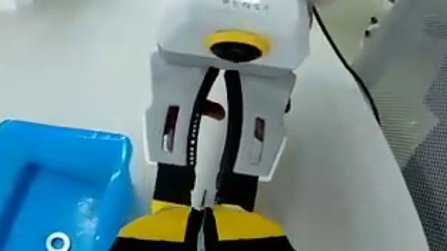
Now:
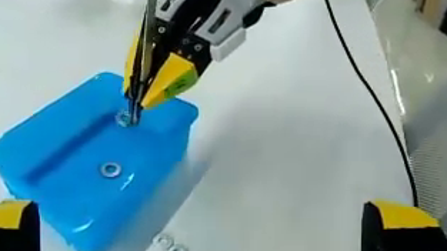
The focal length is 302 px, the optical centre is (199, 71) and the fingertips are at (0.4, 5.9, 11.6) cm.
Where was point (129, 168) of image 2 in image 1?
[78, 236]
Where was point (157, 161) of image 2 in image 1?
[105, 214]
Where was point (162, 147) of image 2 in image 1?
[104, 194]
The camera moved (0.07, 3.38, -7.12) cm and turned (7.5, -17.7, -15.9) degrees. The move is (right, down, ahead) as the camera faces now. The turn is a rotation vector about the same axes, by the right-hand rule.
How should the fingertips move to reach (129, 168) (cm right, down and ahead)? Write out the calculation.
Same point in image 1: (78, 236)
Lens distortion: too large to triangulate
Estimated depth ≈ 27.0 cm
Right of the camera ≈ -6.6 cm
Down from the camera ≈ 9.3 cm
From the fingertips = (right, down, depth) - fingertips = (-6.6, 9.3, 27.0) - (0.4, 5.9, 11.6) = (-7.0, 3.4, 15.4) cm
Would closing now pinch that exact spot? no
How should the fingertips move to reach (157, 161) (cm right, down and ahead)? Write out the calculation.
Same point in image 1: (105, 214)
Lens distortion: too large to triangulate
Estimated depth ≈ 24.0 cm
Right of the camera ≈ -3.4 cm
Down from the camera ≈ 7.5 cm
From the fingertips = (right, down, depth) - fingertips = (-3.4, 7.5, 24.0) - (0.4, 5.9, 11.6) = (-3.8, 1.6, 12.4) cm
Would closing now pinch that exact spot? no
